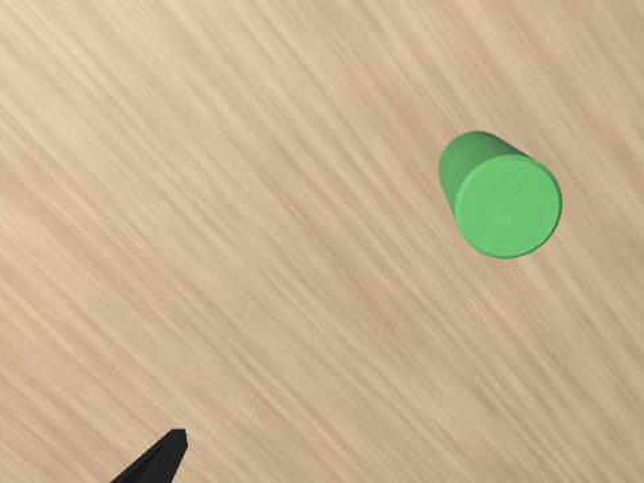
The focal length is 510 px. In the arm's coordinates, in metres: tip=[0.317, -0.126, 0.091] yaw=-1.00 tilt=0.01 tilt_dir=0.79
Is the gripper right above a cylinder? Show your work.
Cylinder: at (499, 195)
Going straight down, the gripper lands at: (422, 245)
Gap right in the image ≈ 0.018 m
Gap up in the image ≈ 0.035 m
Image right, in the arm's axes = (cos(yaw), sin(yaw)) = (cos(-1.00), sin(-1.00)) = (0.540, -0.841)
Image up, in the arm's axes = (-sin(yaw), cos(yaw)) = (0.841, 0.540)
Move = gap right · image right + gap up · image up = 0.018 · (0.540, -0.841) + 0.035 · (0.841, 0.540) = (0.039, 0.004) m
Goal = tip + move = (0.317, -0.126) + (0.039, 0.004) = (0.356, -0.122) m
Distance to move = √(0.039² + 0.004²) = 0.039 m
Lined up (within 0.02 m)? 0.039 ≥ 0.02, so no
